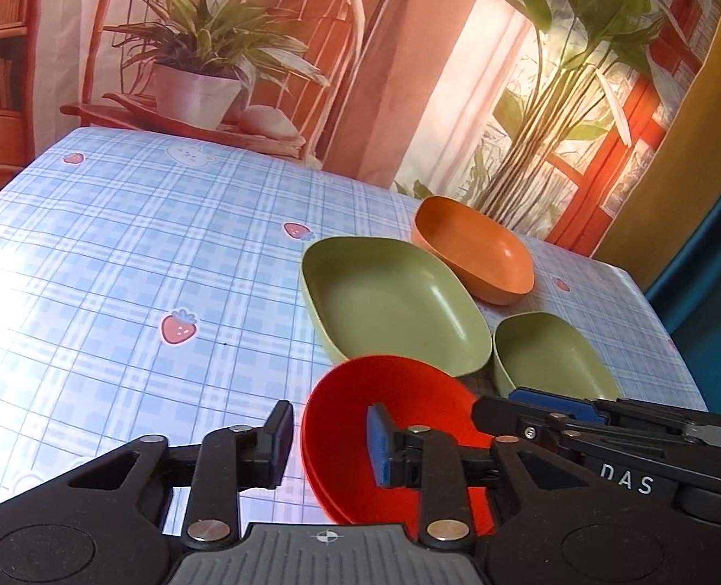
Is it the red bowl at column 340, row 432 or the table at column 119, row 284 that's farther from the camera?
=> the table
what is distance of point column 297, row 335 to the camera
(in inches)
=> around 11.3 inches
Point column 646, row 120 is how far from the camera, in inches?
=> around 19.6 inches
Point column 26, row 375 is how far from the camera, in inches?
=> around 7.2 inches
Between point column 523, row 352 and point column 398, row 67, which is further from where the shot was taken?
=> point column 398, row 67
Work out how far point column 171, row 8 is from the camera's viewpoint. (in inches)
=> around 16.4 inches
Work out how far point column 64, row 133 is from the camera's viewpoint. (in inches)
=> around 20.8 inches
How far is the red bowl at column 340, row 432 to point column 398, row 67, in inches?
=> around 19.2 inches
